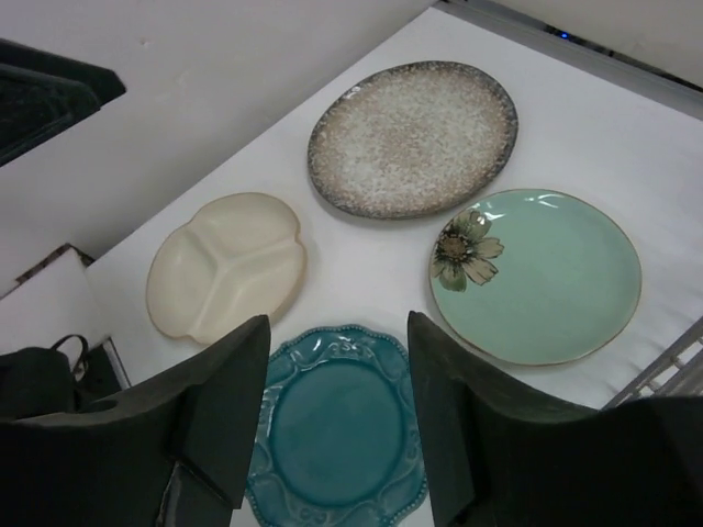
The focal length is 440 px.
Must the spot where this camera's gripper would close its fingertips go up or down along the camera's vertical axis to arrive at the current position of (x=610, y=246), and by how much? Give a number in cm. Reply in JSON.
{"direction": "up", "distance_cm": 3.9}

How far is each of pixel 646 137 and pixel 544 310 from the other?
245mm

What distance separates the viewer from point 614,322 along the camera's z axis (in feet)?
1.271

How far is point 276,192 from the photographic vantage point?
60.0 cm

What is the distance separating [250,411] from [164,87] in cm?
59.9

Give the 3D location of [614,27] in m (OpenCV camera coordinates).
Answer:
(0.331, -0.303, 0.544)

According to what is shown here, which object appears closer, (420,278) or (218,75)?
(420,278)

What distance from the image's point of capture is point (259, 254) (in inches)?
21.50

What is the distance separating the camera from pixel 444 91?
0.597m

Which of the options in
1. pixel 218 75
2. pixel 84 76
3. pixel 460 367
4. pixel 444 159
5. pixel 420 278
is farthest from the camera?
pixel 218 75

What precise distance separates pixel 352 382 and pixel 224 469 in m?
0.356

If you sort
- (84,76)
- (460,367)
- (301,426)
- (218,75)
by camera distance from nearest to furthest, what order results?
(460,367) < (84,76) < (301,426) < (218,75)

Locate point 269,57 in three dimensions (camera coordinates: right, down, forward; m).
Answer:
(-0.125, -0.312, 0.644)

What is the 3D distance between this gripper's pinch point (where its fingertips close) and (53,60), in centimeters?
21.4

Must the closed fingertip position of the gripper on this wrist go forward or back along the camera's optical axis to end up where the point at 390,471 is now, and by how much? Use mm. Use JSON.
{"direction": "forward", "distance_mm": 236}

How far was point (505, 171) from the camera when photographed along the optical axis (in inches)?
20.20

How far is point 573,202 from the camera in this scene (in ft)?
1.484

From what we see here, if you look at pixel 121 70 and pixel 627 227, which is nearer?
pixel 627 227

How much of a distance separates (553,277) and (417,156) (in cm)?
22.8

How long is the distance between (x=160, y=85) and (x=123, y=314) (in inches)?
12.30

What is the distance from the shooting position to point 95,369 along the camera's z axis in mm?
534

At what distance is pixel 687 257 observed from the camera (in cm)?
41.0

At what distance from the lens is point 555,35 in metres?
0.611

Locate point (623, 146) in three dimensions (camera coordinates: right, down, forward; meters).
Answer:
(0.305, -0.136, 0.486)

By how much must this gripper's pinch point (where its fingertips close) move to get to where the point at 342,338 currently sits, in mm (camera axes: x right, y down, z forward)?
(-7, 55, 300)

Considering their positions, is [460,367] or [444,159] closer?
[460,367]

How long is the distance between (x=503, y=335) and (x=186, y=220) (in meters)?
0.457
